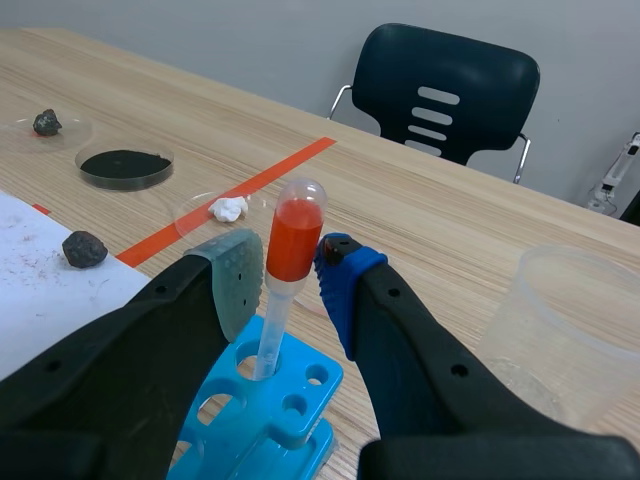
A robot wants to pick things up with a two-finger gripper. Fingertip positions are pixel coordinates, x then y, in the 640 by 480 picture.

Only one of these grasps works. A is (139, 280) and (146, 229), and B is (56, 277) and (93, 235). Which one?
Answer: B

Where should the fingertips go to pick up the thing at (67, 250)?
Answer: [[46, 256], [126, 255]]

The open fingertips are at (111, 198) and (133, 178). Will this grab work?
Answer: Yes

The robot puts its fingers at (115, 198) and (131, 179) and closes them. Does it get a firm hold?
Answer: Yes

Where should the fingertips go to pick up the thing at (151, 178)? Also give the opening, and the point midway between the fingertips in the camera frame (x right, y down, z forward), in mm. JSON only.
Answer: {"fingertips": [[135, 202], [143, 172]], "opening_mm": 55, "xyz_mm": [-174, -48, 363]}

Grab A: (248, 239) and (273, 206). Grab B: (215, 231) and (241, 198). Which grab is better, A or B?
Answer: B

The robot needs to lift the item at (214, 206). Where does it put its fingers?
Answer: [[197, 228], [260, 200]]

